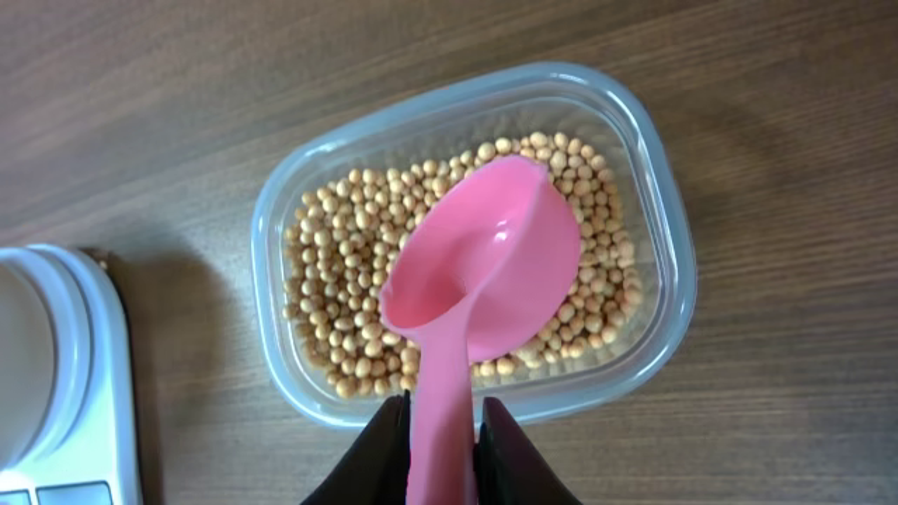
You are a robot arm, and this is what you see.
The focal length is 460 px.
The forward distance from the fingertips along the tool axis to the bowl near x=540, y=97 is 9.8 cm.
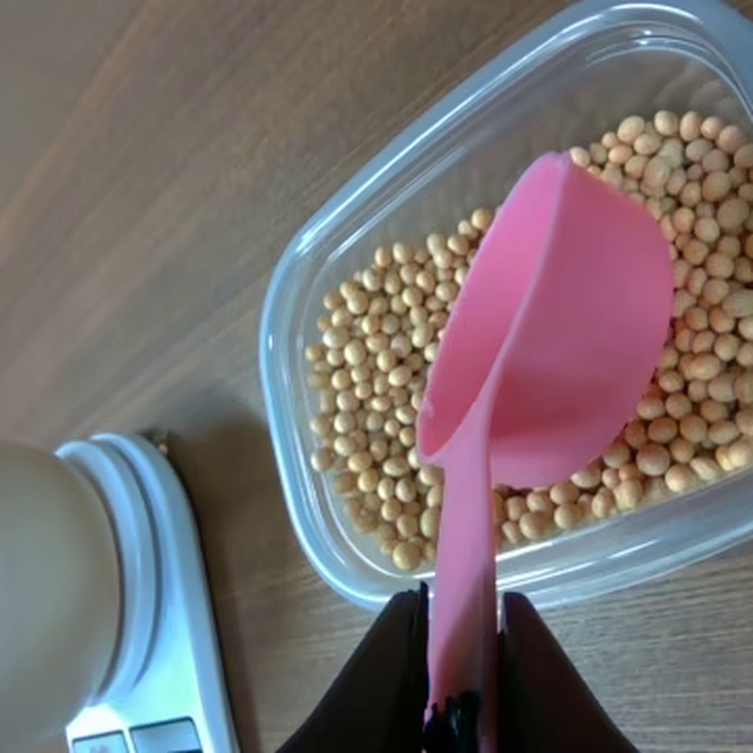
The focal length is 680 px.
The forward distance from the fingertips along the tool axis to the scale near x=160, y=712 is 16.2 cm.
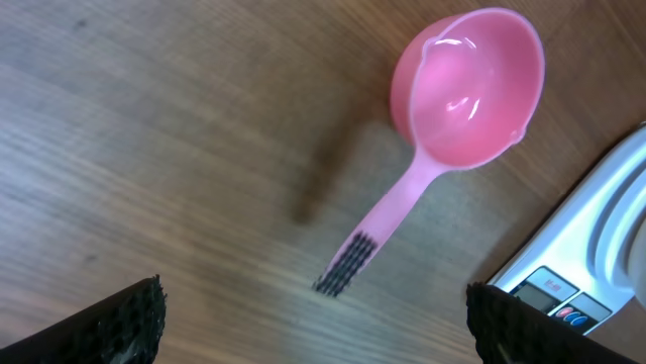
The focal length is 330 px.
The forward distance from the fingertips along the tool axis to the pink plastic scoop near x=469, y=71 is 11.4 cm.
